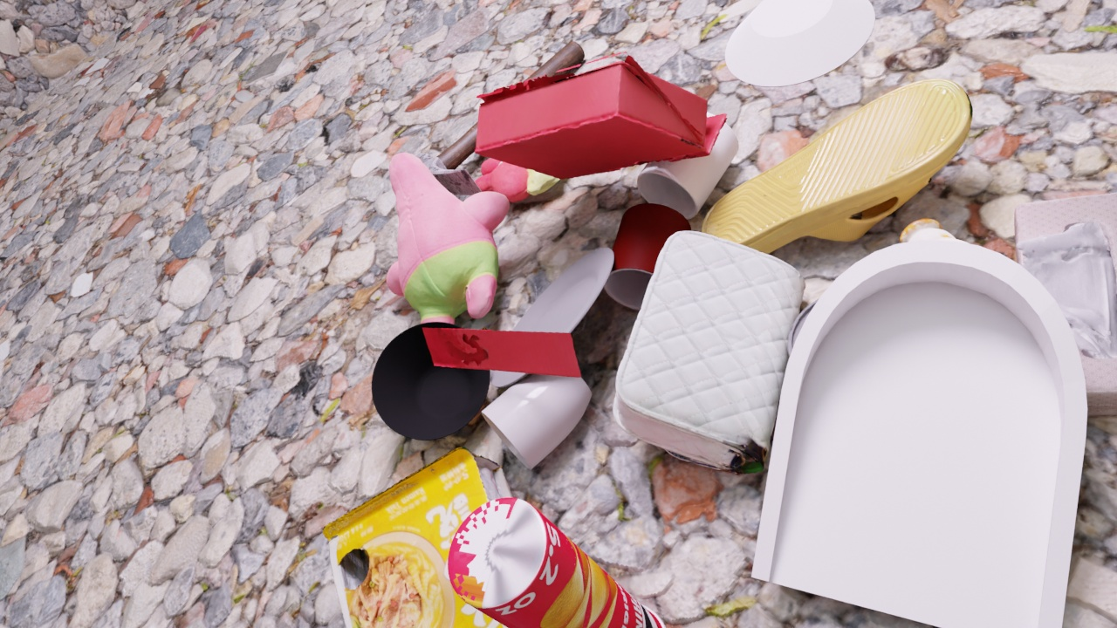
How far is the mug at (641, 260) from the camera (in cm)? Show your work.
Edges: (667, 206), (609, 296)
Real size across the view ≈ 10.7 cm
Apparent size = √((667 - 609)² + (296 - 206)²) = 107 px
Focal length ≈ 800 px
Distance = focal length · real size / apparent size = 800 · 10.7 / 107 = 80.0 cm
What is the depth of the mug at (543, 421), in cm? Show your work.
Edges: (506, 446), (581, 377)
Real size across the view ≈ 9.8 cm
Apparent size = √((581 - 506)² + (446 - 377)²) = 102 px
Distance = focal length · real size / apparent size = 800 · 9.8 / 102 = 76.9 cm
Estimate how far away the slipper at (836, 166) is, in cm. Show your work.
Edges: (725, 239), (963, 87)
Real size across the view ≈ 26.5 cm
Apparent size = √((963 - 725)² + (239 - 87)²) = 282 px
Distance = focal length · real size / apparent size = 800 · 26.5 / 282 = 75.2 cm
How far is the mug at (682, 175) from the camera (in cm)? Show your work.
Edges: (638, 192), (738, 140)
Real size across the view ≈ 12.2 cm
Apparent size = √((738 - 638)² + (192 - 140)²) = 113 px
Distance = focal length · real size / apparent size = 800 · 12.2 / 113 = 86.4 cm
